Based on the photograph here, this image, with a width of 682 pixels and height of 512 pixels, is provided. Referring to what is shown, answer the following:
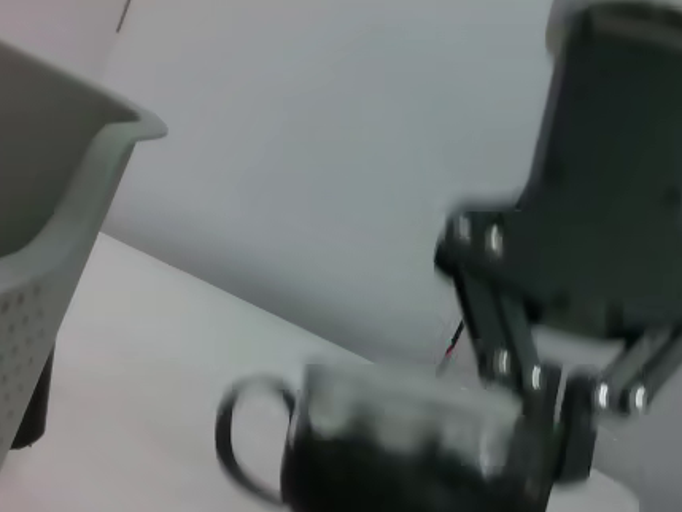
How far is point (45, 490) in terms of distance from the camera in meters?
0.446

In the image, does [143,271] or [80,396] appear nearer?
[80,396]

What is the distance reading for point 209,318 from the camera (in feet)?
2.495

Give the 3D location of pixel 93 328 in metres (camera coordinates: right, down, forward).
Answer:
(-0.164, 0.048, 0.649)

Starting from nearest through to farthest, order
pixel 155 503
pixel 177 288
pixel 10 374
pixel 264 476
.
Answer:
pixel 10 374, pixel 155 503, pixel 264 476, pixel 177 288

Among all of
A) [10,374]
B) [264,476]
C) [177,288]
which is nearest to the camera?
[10,374]

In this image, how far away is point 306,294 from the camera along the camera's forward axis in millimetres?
883

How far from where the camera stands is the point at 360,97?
2.786 ft

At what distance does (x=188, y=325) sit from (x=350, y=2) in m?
0.314

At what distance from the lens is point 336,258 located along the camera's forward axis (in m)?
0.874

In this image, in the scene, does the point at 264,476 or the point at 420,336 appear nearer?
the point at 264,476

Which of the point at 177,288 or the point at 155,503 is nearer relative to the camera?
the point at 155,503

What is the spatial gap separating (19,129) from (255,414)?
1.009ft

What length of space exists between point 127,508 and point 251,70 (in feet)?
1.618

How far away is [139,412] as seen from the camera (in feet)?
1.832

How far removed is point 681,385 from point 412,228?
0.888 feet

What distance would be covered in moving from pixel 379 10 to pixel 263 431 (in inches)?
15.89

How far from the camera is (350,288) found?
875 mm

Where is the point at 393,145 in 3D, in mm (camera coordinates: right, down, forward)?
(46, -97, 850)

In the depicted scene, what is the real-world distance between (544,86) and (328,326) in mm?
284

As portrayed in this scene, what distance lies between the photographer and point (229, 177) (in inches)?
34.70

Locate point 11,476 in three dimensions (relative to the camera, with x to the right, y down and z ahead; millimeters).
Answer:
(-150, 101, 446)

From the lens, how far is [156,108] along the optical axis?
2.905ft
